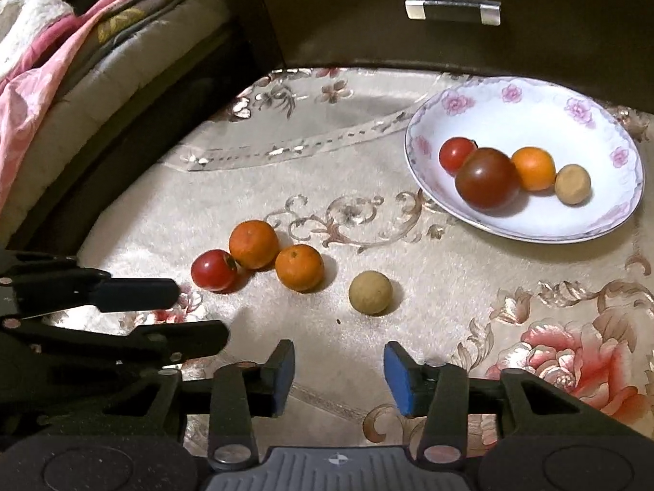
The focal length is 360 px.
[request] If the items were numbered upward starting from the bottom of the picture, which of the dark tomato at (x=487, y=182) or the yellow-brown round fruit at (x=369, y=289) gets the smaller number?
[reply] the yellow-brown round fruit
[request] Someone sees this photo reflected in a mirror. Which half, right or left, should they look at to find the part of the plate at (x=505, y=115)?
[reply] left
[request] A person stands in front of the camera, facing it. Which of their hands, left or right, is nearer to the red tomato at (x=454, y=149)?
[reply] left
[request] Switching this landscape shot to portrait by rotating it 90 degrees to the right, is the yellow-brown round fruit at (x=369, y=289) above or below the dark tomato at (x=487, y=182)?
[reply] above
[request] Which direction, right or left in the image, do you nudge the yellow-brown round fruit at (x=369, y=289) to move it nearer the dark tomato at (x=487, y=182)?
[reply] right
